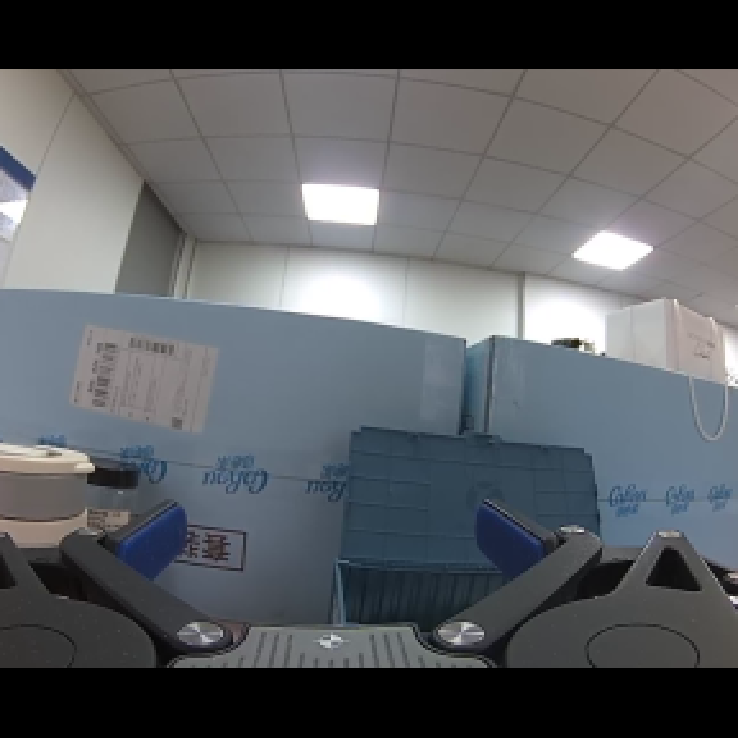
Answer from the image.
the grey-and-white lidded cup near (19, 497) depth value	0.15 m.
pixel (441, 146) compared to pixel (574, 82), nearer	Pixel (574, 82).
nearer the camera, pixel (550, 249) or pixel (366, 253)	Pixel (550, 249).
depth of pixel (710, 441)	0.40 m.
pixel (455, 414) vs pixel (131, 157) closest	Pixel (455, 414).
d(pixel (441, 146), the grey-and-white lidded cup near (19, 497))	2.79 m.
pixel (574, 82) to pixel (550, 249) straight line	2.07 m.
